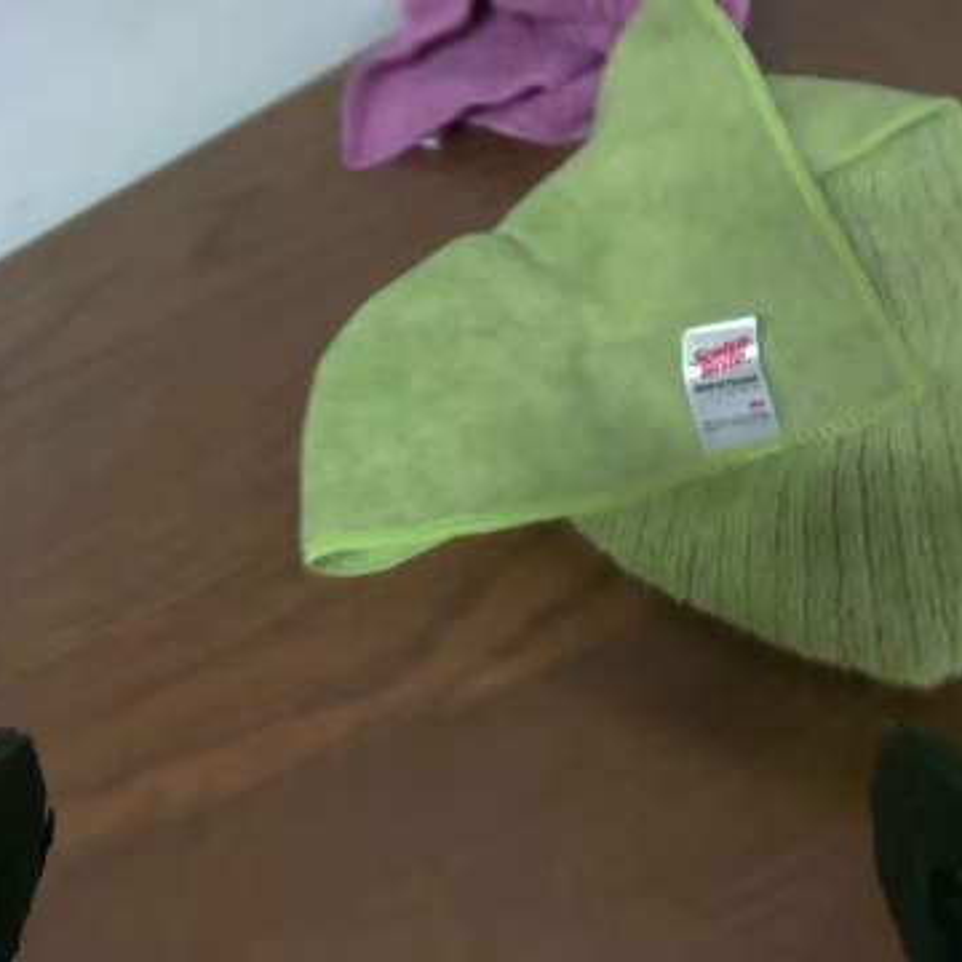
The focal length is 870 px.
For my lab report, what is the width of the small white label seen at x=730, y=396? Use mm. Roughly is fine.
21

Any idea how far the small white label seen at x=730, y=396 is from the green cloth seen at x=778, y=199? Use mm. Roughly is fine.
76

